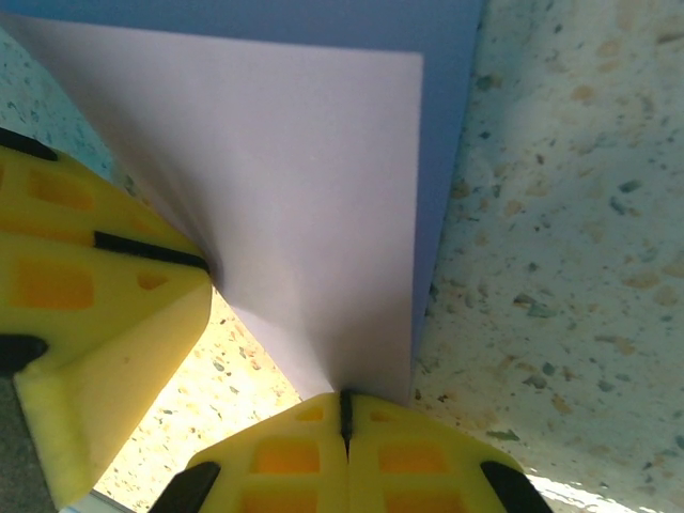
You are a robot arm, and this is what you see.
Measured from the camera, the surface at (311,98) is 7 cm away.
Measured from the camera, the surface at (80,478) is 6 cm away.
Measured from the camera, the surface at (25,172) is 7 cm away.
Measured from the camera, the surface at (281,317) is 9 cm away.
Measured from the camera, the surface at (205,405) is 12 cm away.
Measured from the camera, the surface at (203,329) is 9 cm away.
